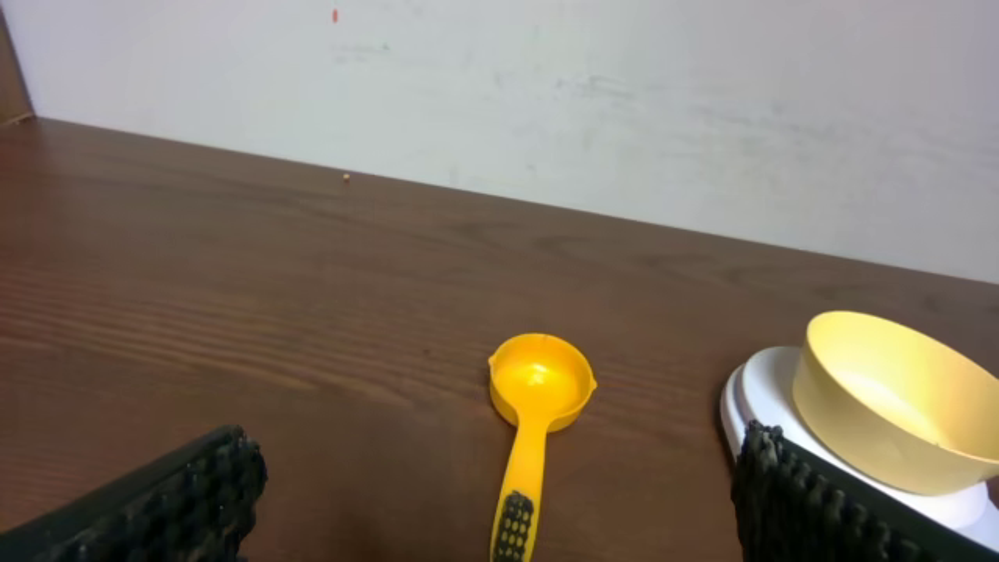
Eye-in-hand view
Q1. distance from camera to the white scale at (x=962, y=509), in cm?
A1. 26.4

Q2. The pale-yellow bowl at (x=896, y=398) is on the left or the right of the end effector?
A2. right

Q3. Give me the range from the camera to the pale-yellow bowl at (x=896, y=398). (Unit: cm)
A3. 32.7

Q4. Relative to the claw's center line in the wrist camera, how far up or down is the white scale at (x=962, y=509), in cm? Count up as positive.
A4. -15.2

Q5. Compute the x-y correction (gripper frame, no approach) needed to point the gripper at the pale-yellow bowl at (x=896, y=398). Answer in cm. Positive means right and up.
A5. (25.7, -14.1)

